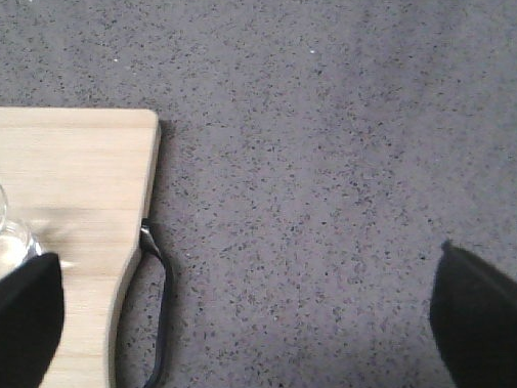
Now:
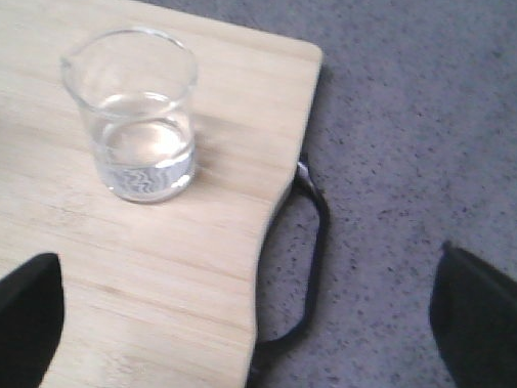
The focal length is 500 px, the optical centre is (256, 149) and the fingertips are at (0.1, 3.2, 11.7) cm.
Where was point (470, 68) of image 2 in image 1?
[295, 91]
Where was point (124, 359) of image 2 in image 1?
out of view
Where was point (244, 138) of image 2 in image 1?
[89, 221]
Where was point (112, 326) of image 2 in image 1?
out of view
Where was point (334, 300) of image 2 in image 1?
[185, 344]
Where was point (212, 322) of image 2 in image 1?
out of view
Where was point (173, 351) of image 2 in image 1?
out of view
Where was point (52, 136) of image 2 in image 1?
out of view
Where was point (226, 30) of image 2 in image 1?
[65, 115]
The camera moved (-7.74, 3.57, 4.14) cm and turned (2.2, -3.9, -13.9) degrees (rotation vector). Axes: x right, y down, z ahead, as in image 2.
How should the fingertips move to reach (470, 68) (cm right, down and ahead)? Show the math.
Match in image 1: (295, 91)
Lens distortion: small
Corrected for the turn = (295, 91) rotated by (-2.2, 3.9, 13.9) degrees = (340, 125)
Parallax in x = 340 − 470 = -130 px
Pixels from centre = 340 − 256 = 84 px
Depth = (focal length × move right − pixels from centre × move ahead) ÷ parallax = (500 × (-7.74) − 84 × 4.14) ÷ (-130) = (-3870 − 347.76) ÷ (-130) = -4217.76 ÷ (-130) = 32.4 cm
Right of the camera = (x − centre x) × depth ÷ focal length = (470 − 256) × 32.4 ÷ 500 = 13.9 cm
Down from the camera = (y − centre y) × depth ÷ focal length = (68 − 149) × 32.4 ÷ 500 = -5.2 cm
Offset = (right, down, depth) − fingertips = (13.9, -5.2, 32.4) − (0.1, 3.2, 11.7) = (13.8, -8.4, 20.7) cm
Between the fingers? no
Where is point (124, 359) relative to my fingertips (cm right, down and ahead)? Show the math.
Match in image 1: out of view, so can't triangulate
Depth ≈ 17.8 cm
Right of the camera = (x − centre x) × depth ÷ focal length = (124 − 256) × 17.8 ÷ 500 = -4.7 cm
Down from the camera = (y − centre y) × depth ÷ focal length = (359 − 149) × 17.8 ÷ 500 = 7.5 cm
Offset = (right, down, depth) − fingertips = (-4.7, 7.5, 17.8) − (0.1, 3.2, 11.7) = (-4.8, 4.3, 6.1) cm
Between the fingers? no
